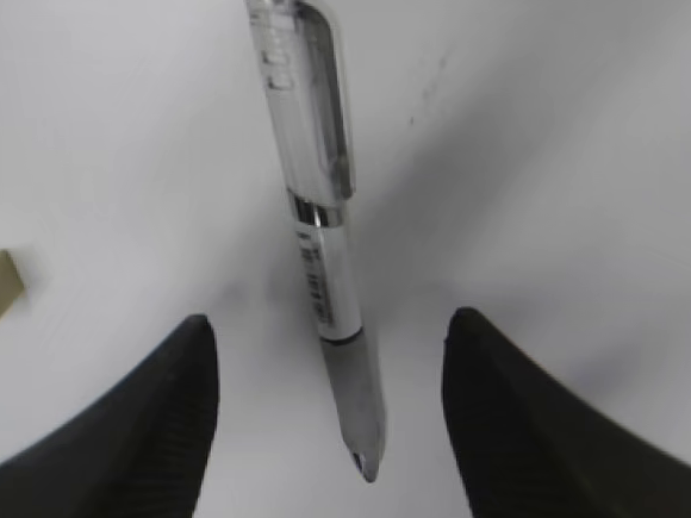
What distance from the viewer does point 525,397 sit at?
0.087 meters

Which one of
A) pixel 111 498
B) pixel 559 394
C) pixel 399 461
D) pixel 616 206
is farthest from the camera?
pixel 399 461

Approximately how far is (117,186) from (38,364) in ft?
0.192

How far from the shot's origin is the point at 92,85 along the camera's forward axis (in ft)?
0.395

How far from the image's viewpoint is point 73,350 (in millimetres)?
154

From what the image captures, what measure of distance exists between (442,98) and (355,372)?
0.071 meters

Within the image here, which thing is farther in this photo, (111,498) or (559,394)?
(559,394)

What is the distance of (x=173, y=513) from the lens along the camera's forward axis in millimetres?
94

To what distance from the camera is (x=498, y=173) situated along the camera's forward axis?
0.134 meters

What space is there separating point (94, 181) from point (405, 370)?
0.092m

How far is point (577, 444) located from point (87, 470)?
59 millimetres

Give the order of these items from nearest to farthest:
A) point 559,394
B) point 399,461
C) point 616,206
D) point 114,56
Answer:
point 559,394, point 114,56, point 616,206, point 399,461

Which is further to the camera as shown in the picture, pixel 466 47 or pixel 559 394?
pixel 466 47

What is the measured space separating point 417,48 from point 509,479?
3.24 inches

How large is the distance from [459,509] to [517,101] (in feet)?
0.427

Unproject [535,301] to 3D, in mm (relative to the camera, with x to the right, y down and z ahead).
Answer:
(49, 11, 152)

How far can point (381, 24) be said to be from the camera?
0.117 meters

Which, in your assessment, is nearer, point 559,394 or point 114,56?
point 559,394

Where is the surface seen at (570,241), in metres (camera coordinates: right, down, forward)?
(0.054, -0.004, 0.143)

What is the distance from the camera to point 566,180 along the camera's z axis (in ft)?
0.443

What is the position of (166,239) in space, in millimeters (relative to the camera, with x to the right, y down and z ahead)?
(-43, -5, 139)

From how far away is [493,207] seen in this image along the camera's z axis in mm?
138

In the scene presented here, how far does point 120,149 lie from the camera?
0.127 metres
